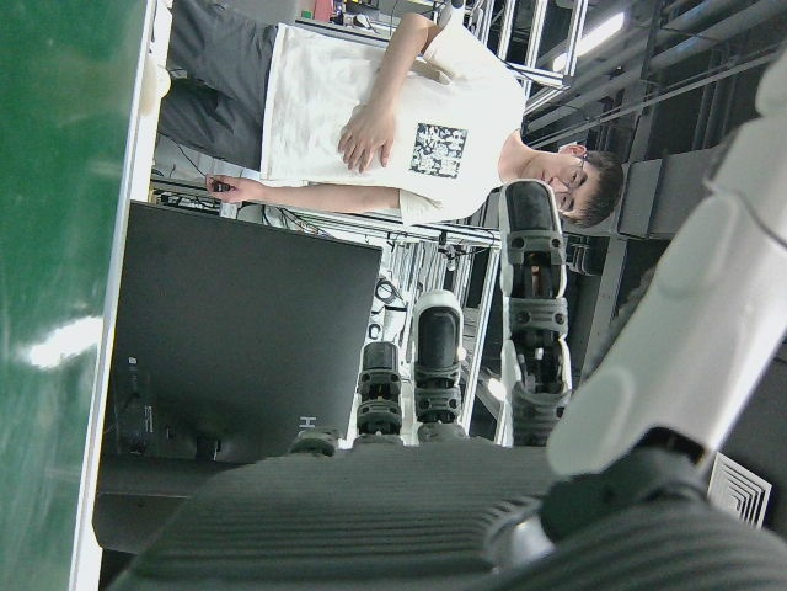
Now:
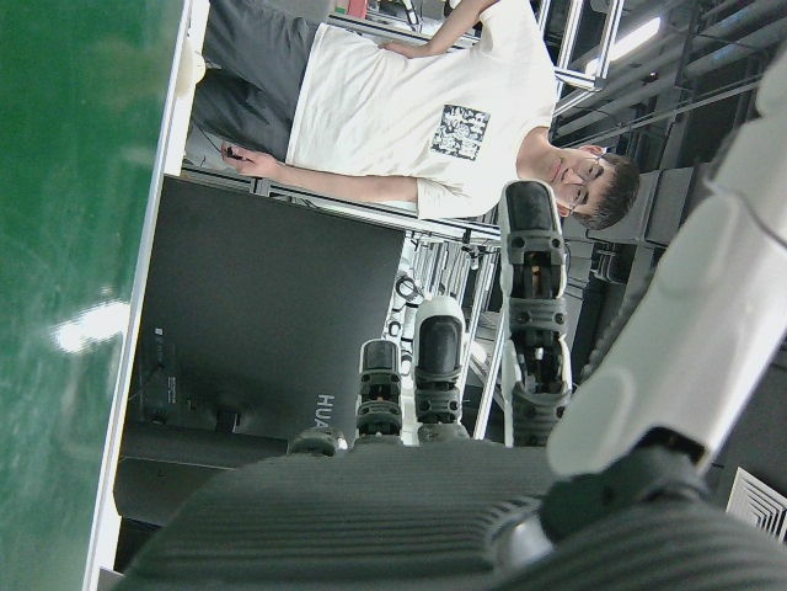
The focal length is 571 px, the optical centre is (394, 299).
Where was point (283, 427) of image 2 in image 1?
[265, 452]
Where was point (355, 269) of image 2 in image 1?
[333, 290]
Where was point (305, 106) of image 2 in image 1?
[274, 114]
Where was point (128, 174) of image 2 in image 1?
[88, 238]
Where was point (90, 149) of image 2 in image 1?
[43, 224]
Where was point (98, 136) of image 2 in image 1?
[52, 208]
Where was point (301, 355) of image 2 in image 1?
[281, 378]
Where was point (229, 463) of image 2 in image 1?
hidden
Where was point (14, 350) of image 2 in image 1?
out of view
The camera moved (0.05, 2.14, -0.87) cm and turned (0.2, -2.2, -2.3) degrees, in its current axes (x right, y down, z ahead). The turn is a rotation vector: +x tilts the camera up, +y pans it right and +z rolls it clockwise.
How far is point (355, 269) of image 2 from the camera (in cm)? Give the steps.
Match in image 1: (333, 290)
Lens distortion: small
Corrected for the turn = (333, 290) rotated by (-0.2, 2.2, 2.3) degrees = (355, 290)
Shift in y = 290 - 269 = 21 px
Pixels from centre = 290 - 299 = -9 px
Depth = (focal length * move down - pixels from centre * move ahead) / shift = (571 * 2.14 - (-9) * (-0.87)) / 21 = (1221.94 - 7.83) / 21 = 1214.11 / 21 = 57.8 cm
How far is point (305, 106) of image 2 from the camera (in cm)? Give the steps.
Match in image 1: (274, 114)
Lens distortion: small
Corrected for the turn = (274, 114) rotated by (-0.2, 2.2, 2.3) degrees = (304, 113)
Shift in y = 113 - 106 = 7 px, too small to triangulate
Estimated depth ≈ 139.0 cm
